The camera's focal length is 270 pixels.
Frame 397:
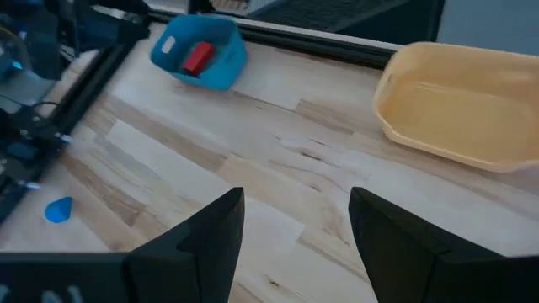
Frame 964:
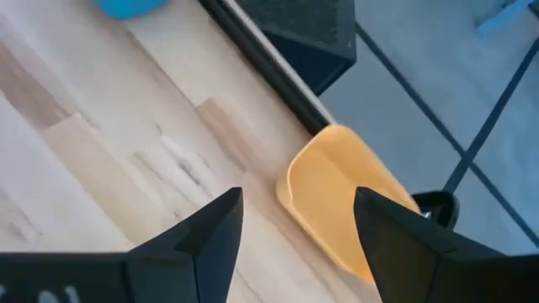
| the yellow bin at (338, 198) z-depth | 324 millimetres |
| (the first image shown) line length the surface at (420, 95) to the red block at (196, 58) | 365 millimetres |
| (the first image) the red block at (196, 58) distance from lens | 486 millimetres |
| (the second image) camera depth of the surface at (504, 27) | 2471 millimetres |
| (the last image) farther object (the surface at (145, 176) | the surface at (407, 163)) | the surface at (407, 163) |
